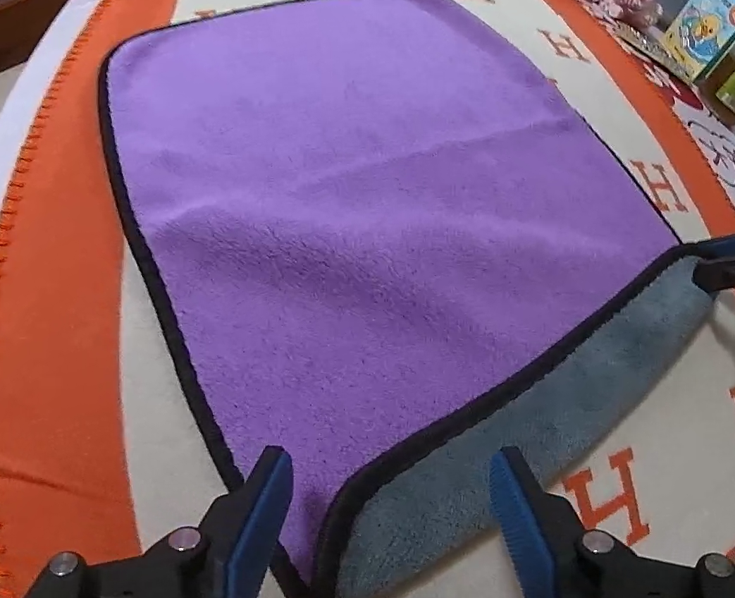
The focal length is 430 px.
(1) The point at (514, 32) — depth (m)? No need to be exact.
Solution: Roughly 0.32 meters
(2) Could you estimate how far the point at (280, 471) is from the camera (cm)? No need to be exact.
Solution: Roughly 10 centimeters
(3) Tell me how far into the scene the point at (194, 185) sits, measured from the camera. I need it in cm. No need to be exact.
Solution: Roughly 18 centimeters
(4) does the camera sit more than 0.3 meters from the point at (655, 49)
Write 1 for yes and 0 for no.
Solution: 1
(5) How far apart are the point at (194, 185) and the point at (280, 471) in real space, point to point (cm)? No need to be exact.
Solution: Roughly 14 centimeters
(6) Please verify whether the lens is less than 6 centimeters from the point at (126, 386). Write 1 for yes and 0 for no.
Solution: 0
